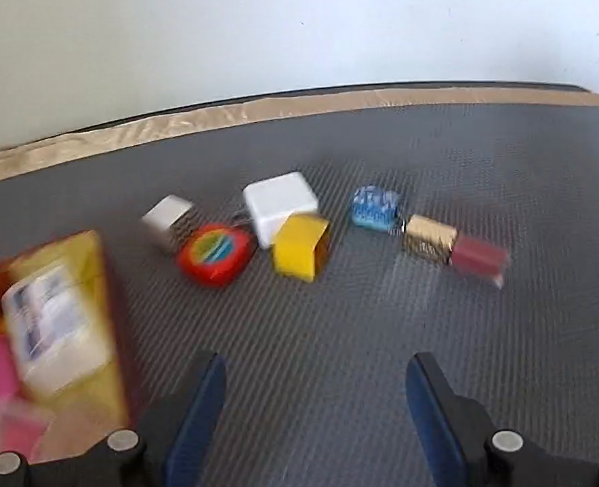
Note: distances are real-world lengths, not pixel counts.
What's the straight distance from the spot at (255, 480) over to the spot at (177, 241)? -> 21.3 cm
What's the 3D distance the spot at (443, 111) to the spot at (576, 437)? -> 42.0 cm
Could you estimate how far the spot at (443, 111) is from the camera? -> 50.2 cm
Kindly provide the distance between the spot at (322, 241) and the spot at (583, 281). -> 22.7 cm
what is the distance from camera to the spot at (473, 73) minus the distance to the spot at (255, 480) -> 35.5 cm
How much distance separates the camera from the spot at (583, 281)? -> 29.5 cm
